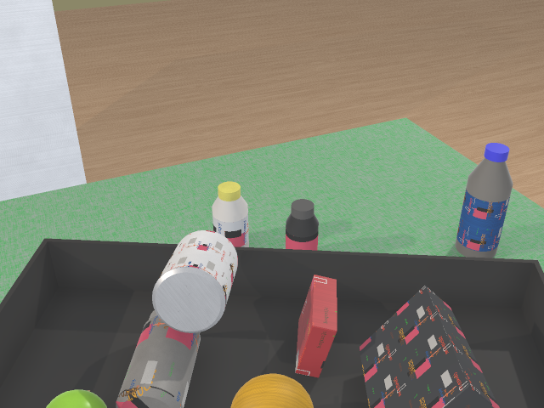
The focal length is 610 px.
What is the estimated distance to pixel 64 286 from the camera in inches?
31.49

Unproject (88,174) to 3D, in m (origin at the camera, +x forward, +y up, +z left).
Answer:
(2.603, 0.122, 0.762)

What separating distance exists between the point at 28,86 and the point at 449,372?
1405 mm

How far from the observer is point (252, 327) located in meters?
0.735

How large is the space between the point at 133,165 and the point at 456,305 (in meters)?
2.097

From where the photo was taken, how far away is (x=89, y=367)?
68.5 centimetres

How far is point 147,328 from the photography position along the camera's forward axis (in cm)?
65.6

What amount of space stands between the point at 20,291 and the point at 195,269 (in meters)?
0.225

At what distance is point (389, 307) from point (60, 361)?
1.279 ft

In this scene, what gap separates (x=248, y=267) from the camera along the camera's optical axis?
75.9 centimetres

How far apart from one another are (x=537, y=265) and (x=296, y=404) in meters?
0.353

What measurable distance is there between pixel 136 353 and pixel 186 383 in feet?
0.200

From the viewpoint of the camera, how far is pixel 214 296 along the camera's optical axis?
615mm

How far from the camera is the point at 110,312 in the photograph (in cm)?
76.0

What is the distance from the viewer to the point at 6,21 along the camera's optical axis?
4.934 feet

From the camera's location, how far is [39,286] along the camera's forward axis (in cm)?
74.6

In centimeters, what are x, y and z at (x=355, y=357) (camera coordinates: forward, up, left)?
(69.3, -17.4, -9.5)

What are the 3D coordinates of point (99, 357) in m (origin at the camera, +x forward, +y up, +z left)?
(0.698, -0.172, 0.193)
